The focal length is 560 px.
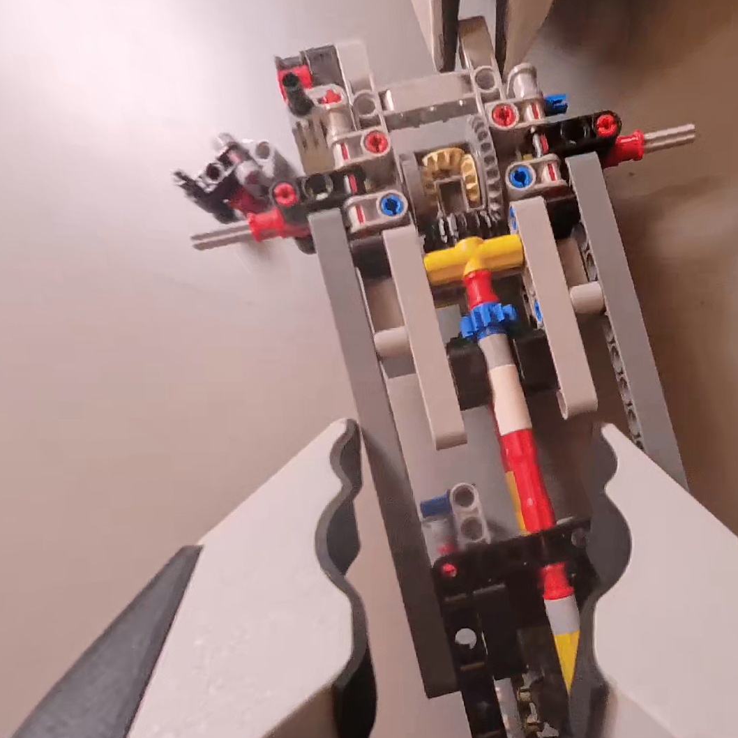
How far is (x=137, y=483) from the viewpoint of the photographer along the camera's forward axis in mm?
215

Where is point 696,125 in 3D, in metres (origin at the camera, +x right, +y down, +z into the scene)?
(0.103, -0.073, 0.175)

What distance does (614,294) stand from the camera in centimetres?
13.6

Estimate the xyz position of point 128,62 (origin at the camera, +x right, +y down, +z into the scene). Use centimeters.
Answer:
(-7.8, -10.1, 24.1)

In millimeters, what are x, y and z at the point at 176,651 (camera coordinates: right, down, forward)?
(-25, 38, 74)

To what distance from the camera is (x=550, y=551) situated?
0.395 ft

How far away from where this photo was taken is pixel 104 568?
0.21m

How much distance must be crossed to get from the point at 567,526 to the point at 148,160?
193 mm

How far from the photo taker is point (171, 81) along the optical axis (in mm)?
234

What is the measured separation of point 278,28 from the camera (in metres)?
0.23

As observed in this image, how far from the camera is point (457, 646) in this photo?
0.389ft

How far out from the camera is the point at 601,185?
142mm

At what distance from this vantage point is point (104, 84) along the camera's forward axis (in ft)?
0.80
